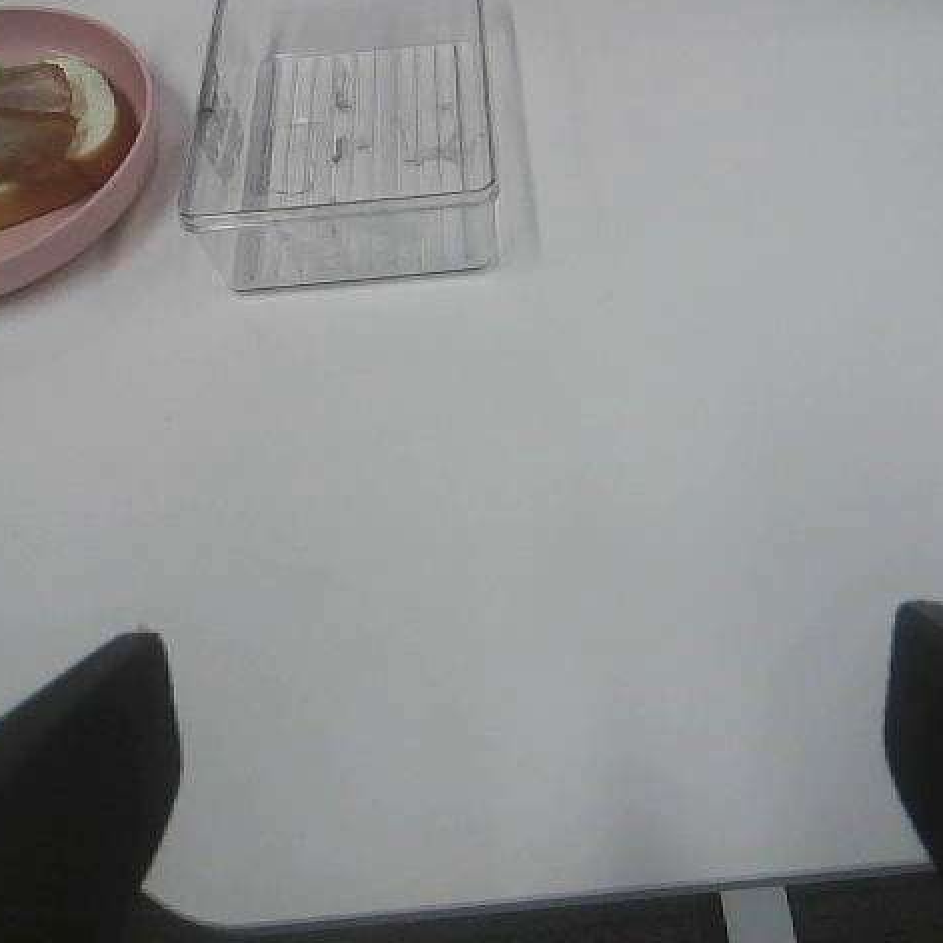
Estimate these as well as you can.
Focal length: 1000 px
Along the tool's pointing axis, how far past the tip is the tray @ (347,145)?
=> Roughly 41.9 centimeters
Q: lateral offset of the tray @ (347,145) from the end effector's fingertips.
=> 7.6 centimeters to the left
